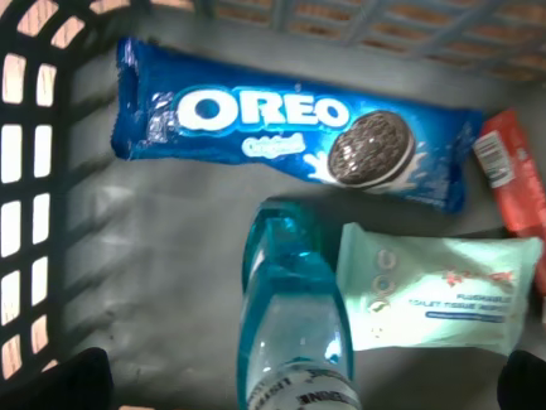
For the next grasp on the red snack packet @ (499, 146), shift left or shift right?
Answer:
right
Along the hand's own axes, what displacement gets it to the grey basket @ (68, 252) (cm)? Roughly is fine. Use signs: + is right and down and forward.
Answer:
(-13, 4, 13)
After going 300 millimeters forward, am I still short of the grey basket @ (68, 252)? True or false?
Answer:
false
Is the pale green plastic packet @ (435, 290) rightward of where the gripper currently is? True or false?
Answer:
true
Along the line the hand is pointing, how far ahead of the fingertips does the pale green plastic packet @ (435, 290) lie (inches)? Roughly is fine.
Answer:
5
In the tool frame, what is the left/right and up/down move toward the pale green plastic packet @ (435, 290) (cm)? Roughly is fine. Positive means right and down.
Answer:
(8, 7)
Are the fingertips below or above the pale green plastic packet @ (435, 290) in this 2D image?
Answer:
below
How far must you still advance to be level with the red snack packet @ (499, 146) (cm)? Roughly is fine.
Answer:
17
